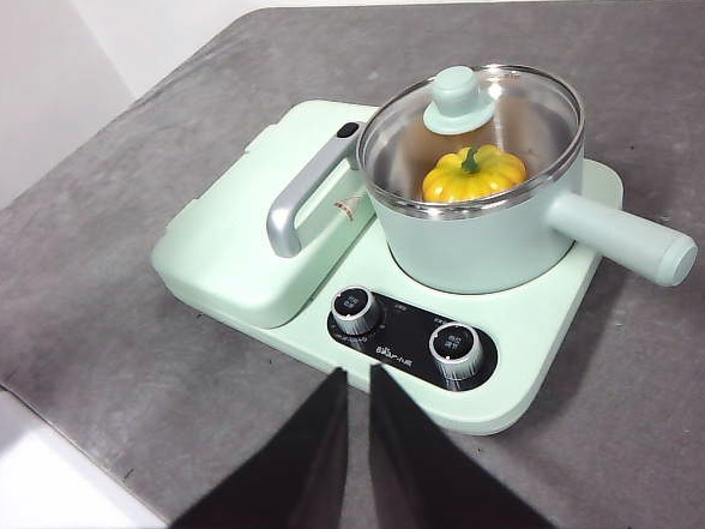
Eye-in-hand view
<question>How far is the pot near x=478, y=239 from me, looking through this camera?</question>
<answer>It's about 13.7 inches away.</answer>
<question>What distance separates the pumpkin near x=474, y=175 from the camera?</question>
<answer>I'd say 15.8 inches.</answer>
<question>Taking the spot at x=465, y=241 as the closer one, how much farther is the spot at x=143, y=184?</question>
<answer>Looks like 15.7 inches.</answer>
